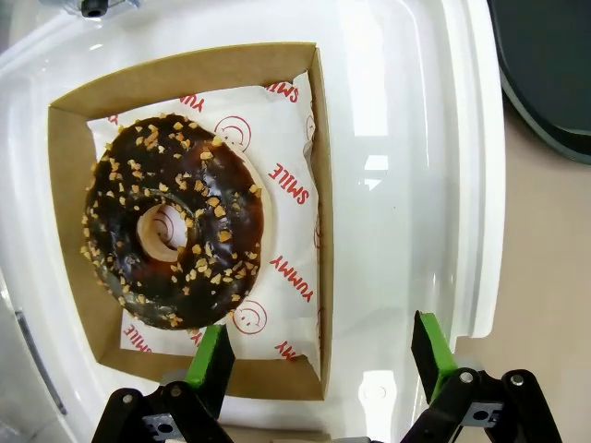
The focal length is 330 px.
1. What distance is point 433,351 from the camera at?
I'd estimate 107 millimeters.
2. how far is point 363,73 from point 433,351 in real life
Close to 113 millimeters.
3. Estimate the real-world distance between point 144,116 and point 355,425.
Approximately 204 millimeters.
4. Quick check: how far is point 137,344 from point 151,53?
Around 159 millimeters.
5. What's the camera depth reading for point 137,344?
I'd estimate 171 millimeters.
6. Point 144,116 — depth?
Approximately 145 millimeters.
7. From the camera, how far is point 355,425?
The camera is 172 millimeters from point 355,425.
